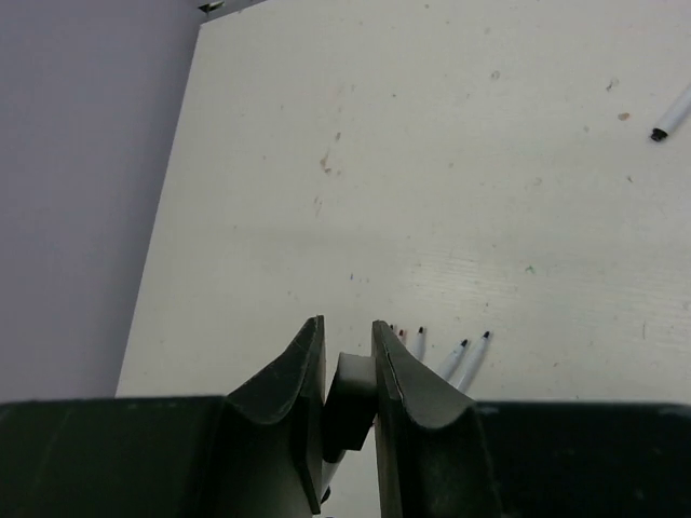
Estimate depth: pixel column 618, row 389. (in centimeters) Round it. 27
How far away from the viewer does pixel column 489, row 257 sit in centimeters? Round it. 33
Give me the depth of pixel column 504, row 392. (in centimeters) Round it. 31
